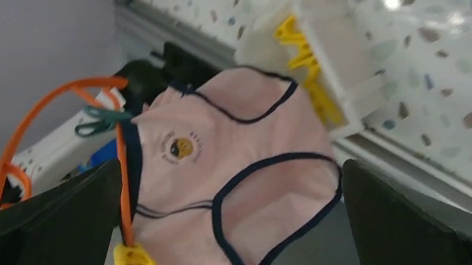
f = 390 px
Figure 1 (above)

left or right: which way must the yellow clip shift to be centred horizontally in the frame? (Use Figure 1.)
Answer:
right
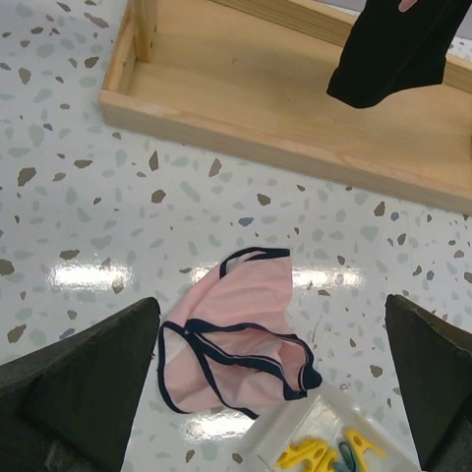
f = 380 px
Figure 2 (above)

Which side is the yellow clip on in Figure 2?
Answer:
right
